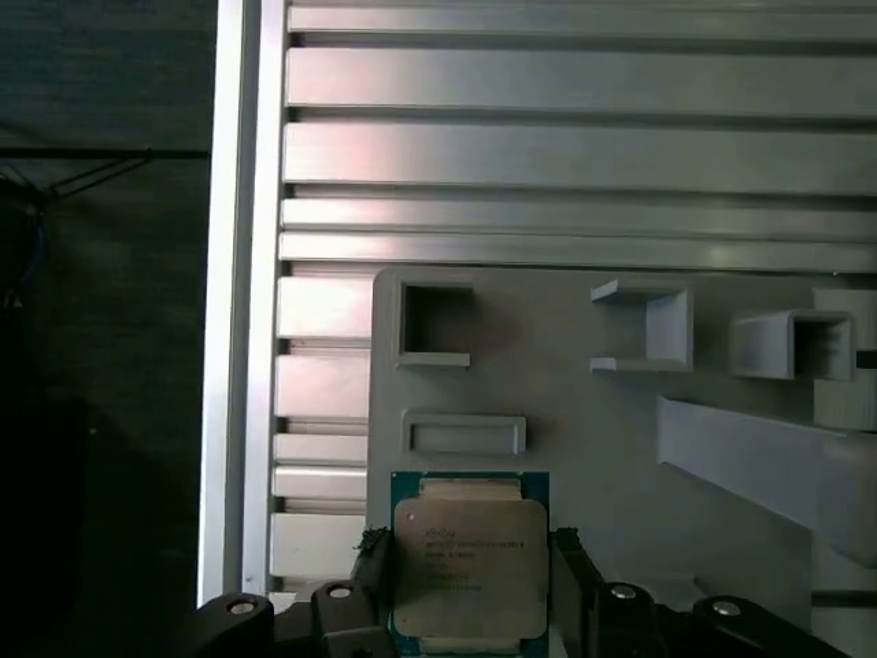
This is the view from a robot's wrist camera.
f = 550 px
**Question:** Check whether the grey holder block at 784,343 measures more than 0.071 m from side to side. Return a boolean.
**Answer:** false

